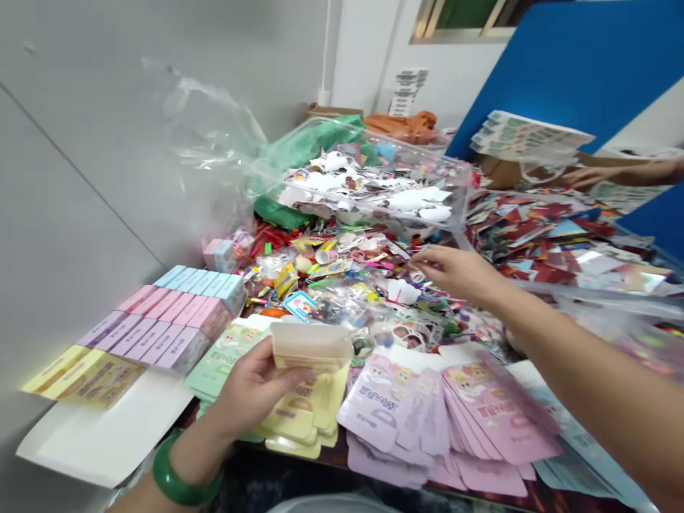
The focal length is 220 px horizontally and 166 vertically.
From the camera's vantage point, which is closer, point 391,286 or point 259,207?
point 391,286

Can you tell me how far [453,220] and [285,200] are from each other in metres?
0.38

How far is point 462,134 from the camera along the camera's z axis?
3.499 feet

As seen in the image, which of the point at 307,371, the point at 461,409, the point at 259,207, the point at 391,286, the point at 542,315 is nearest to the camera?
the point at 307,371

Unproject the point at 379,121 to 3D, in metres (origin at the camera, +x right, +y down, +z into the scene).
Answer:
(0.212, -1.095, 1.476)

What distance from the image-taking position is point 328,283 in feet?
1.29

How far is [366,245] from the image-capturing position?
1.546 ft

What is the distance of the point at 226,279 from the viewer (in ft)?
1.18

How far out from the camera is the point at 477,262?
0.30m

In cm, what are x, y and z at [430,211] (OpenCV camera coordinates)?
(17.5, -12.0, 50.3)

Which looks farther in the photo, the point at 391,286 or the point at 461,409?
the point at 391,286

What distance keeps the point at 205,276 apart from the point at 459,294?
387 mm

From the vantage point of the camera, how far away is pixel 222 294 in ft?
1.09

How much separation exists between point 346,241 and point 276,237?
0.21m

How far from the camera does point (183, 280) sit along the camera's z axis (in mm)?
349

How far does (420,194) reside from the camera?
1.780 feet

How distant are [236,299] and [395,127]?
1.61 m

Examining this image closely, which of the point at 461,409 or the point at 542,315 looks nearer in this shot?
the point at 542,315

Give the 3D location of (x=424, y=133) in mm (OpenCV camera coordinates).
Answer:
(435, -897, 1369)

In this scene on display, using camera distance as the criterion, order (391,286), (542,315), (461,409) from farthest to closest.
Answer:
(391,286) → (461,409) → (542,315)

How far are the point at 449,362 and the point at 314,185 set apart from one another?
1.720ft

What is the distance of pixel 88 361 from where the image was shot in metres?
0.21

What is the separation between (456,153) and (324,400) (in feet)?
4.25
